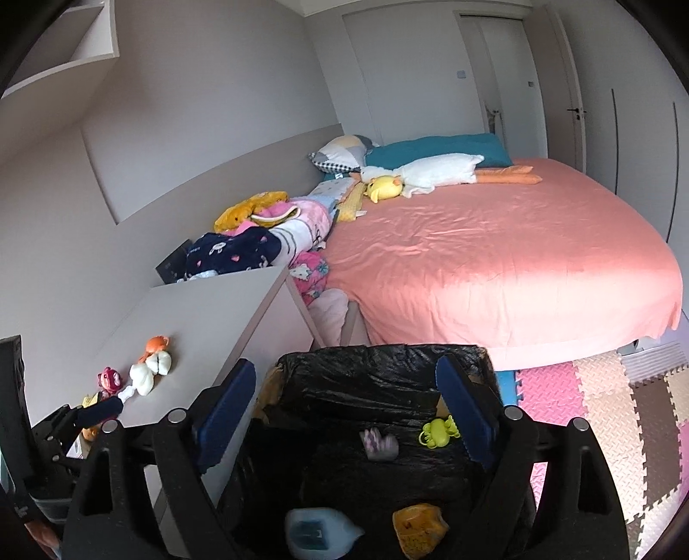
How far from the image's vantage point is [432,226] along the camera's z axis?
102.7cm

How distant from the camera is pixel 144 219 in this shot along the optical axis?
0.591 meters

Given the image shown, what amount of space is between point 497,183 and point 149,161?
5.286ft

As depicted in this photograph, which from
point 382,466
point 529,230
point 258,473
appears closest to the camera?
point 258,473

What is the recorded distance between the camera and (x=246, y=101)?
3.392 feet

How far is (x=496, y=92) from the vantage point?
2498 millimetres

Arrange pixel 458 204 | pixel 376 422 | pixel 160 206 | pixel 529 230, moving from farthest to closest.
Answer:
pixel 458 204
pixel 529 230
pixel 160 206
pixel 376 422

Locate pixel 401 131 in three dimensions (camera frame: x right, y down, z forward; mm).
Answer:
(573, -1681, 2386)

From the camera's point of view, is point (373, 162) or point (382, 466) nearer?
point (382, 466)

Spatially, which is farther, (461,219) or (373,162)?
(373,162)

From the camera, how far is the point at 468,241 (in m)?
0.874

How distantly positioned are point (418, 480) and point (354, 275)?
651 mm

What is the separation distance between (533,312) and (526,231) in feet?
1.093

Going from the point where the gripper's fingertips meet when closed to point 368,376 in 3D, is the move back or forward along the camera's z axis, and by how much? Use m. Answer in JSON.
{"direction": "forward", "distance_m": 0.244}

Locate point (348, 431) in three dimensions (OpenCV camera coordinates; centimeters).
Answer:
(0.2, 25.6, 43.2)

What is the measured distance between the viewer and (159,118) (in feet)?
1.901

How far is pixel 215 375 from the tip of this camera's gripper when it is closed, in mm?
236

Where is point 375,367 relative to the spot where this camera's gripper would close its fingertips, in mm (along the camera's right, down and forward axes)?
(39, 74, 239)

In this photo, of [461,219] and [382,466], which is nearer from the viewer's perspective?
[382,466]

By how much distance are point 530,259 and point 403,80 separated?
2.449 metres

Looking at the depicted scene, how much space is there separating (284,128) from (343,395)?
1585 millimetres

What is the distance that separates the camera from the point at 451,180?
1.327 metres

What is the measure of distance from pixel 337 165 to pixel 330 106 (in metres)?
1.110

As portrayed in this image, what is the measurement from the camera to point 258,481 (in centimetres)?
27.6

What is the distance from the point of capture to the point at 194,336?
0.359m

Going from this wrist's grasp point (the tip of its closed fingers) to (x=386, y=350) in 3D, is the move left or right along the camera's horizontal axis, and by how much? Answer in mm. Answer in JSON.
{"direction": "right", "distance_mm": 54}

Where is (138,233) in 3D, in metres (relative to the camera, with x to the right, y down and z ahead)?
(-0.606, -0.167, 0.575)
